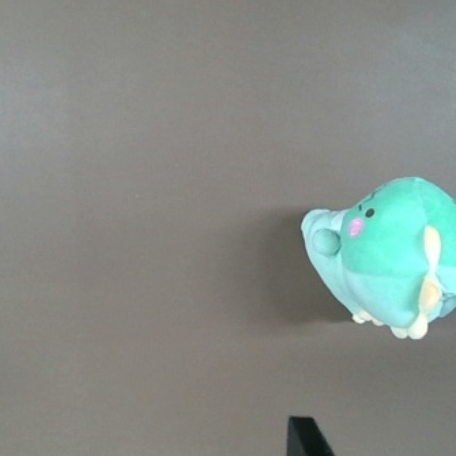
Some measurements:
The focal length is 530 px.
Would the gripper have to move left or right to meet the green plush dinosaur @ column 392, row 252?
Right, that's it.
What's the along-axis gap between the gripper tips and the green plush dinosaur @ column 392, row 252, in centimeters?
Around 25.1 centimeters to go.
